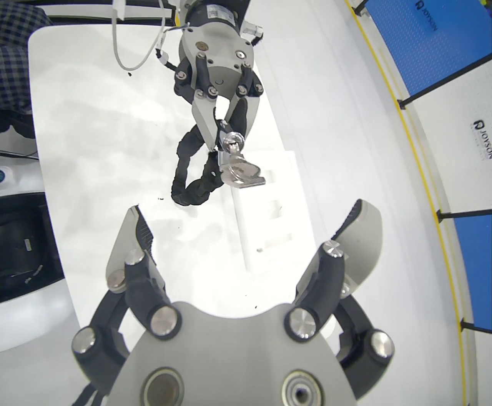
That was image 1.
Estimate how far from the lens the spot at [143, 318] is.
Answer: 0.062 metres
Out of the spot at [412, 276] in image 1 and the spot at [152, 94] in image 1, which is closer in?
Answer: the spot at [152, 94] in image 1
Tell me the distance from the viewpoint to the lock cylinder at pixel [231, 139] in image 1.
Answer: 0.162 metres
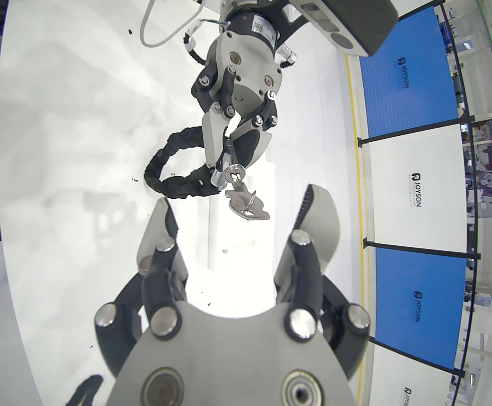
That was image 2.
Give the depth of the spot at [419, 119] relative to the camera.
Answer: 2.241 metres
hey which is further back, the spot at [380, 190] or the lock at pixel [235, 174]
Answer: the spot at [380, 190]
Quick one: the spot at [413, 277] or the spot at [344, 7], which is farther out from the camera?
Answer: the spot at [413, 277]
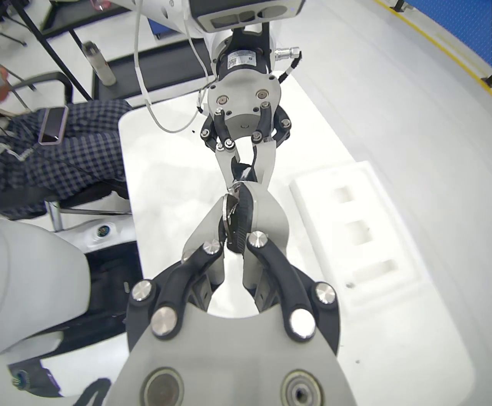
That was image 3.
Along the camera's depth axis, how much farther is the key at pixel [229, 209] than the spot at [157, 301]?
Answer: 0.047 metres
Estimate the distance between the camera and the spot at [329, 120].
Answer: 1.304 metres
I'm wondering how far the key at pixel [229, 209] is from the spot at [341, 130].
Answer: 1.449 metres
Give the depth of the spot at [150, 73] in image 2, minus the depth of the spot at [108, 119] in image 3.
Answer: -0.272 metres
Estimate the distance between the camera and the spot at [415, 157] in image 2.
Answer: 2.283 metres
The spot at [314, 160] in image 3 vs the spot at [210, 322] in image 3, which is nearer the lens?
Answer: the spot at [210, 322] in image 3
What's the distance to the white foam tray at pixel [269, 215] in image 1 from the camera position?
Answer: 0.488 metres
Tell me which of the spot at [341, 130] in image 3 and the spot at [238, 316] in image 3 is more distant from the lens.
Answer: the spot at [341, 130] in image 3
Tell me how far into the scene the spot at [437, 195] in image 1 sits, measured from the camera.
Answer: 2.142 metres
